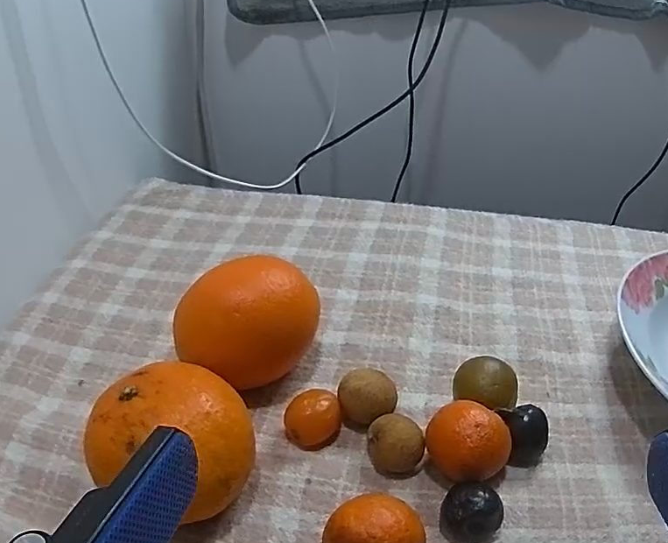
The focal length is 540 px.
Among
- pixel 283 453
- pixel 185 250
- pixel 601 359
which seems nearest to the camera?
pixel 283 453

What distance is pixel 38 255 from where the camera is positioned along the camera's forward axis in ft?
1.137

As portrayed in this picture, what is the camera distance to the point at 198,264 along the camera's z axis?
362 millimetres

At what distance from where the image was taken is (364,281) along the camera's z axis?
13.46 inches

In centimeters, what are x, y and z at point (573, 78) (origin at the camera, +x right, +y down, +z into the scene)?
(23.3, -19.6, 47.6)

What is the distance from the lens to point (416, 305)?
12.70 inches

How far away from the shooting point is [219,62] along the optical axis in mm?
547

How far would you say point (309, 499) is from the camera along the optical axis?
0.218 meters

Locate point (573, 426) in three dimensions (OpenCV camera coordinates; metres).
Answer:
(0.118, 0.078, 0.243)

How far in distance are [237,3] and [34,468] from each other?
44.7 centimetres

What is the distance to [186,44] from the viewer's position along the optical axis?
0.520 meters

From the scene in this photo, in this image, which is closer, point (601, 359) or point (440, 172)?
point (601, 359)

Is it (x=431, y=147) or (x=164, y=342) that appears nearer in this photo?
(x=164, y=342)

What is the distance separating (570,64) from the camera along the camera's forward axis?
468 millimetres

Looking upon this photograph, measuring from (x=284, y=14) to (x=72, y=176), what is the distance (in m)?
0.260

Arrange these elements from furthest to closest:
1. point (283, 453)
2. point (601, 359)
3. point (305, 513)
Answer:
point (601, 359) > point (283, 453) > point (305, 513)

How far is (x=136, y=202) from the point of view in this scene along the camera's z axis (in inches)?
16.87

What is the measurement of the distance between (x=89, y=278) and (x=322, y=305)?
0.167 metres

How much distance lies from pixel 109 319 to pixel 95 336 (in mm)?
16

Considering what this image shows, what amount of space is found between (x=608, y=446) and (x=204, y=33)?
0.530 metres

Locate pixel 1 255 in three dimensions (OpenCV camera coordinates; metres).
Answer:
(-0.222, -0.011, 0.308)

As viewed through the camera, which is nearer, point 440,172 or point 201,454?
point 201,454

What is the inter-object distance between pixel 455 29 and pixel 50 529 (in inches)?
20.03
